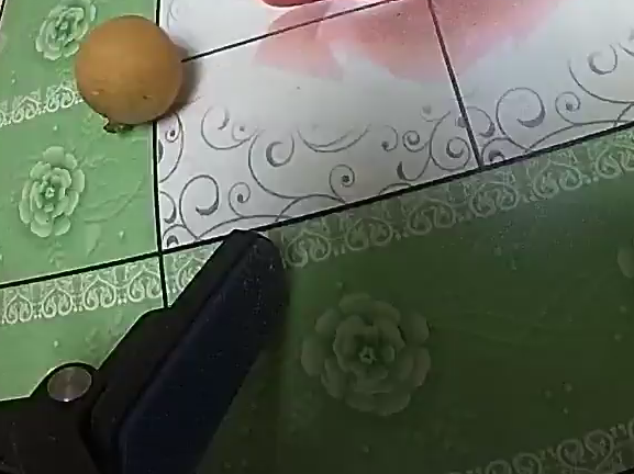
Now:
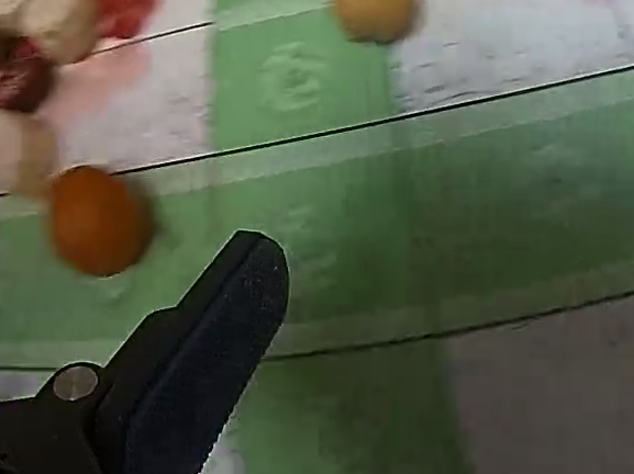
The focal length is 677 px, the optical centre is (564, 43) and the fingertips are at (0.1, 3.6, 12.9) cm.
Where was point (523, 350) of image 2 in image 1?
out of view
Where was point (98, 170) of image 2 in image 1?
out of view
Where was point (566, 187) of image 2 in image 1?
[379, 358]
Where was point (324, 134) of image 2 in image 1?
[78, 272]
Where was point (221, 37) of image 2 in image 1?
out of view
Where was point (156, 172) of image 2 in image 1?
out of view
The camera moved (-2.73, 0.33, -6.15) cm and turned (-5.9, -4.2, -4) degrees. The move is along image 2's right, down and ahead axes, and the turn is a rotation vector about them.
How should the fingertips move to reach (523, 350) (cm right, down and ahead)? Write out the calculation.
Match in image 1: out of view, so can't triangulate
Estimated depth ≈ 14.9 cm
Right of the camera ≈ -1.0 cm
Down from the camera ≈ 7.3 cm
From the fingertips = (right, down, depth) − fingertips = (-1.0, 7.3, 14.9) − (0.1, 3.6, 12.9) = (-1.1, 3.7, 2.0) cm
Between the fingers? no
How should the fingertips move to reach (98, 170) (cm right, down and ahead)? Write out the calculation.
Match in image 1: out of view, so can't triangulate
Estimated depth ≈ 15.0 cm
Right of the camera ≈ -12.7 cm
Down from the camera ≈ 3.5 cm
From the fingertips = (right, down, depth) − fingertips = (-12.7, 3.5, 15.0) − (0.1, 3.6, 12.9) = (-12.8, -0.1, 2.1) cm
Between the fingers? no
